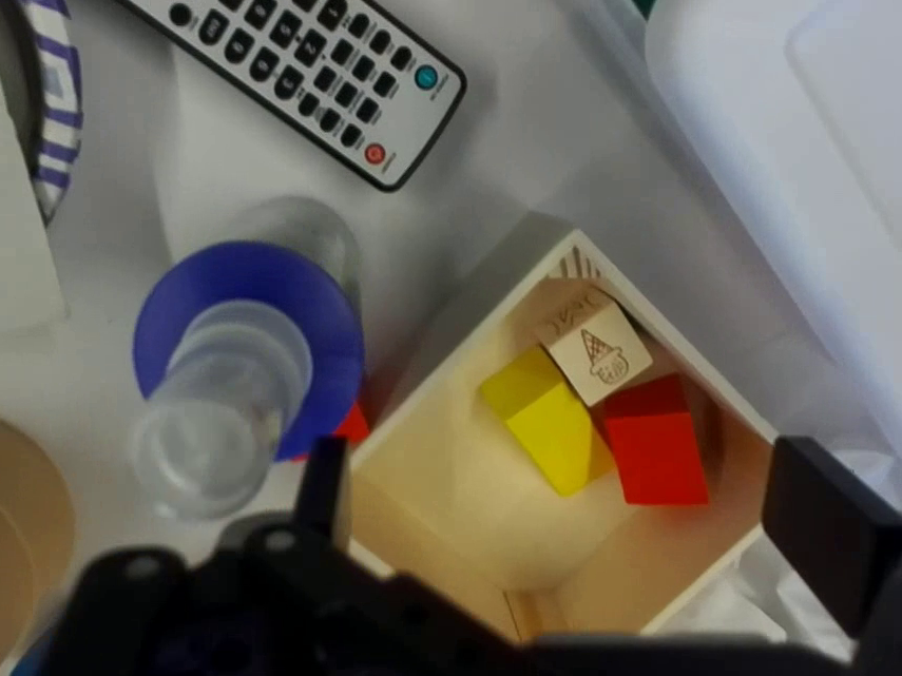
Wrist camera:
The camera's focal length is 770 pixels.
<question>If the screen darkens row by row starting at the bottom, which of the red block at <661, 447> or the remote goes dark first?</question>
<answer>the red block</answer>
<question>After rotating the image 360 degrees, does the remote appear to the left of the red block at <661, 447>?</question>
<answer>yes</answer>
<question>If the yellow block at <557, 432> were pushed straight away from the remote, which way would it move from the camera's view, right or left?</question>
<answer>right</answer>
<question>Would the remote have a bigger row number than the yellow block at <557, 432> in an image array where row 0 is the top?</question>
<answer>no</answer>
